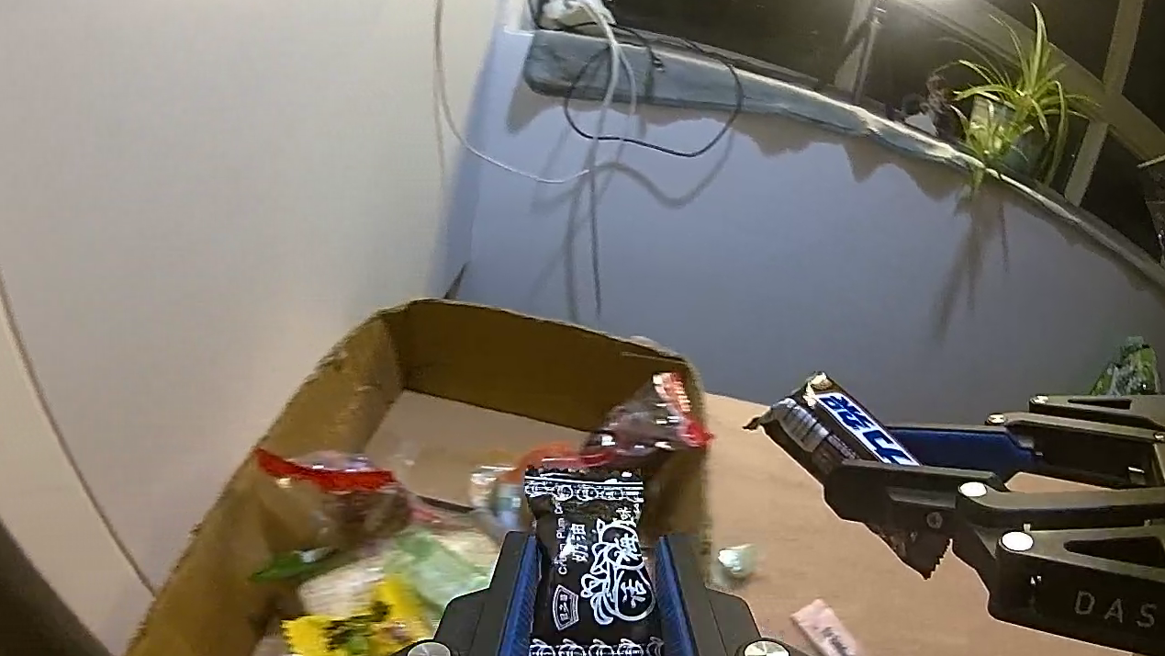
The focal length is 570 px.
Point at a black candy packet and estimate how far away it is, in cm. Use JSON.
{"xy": [595, 627], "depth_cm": 11.2}
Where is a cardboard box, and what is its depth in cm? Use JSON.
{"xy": [498, 367], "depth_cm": 30.7}
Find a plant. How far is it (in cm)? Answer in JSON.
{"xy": [1018, 101], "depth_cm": 55.6}
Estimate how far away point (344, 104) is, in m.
0.292
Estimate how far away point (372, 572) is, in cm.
18.6
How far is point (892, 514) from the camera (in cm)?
13.9
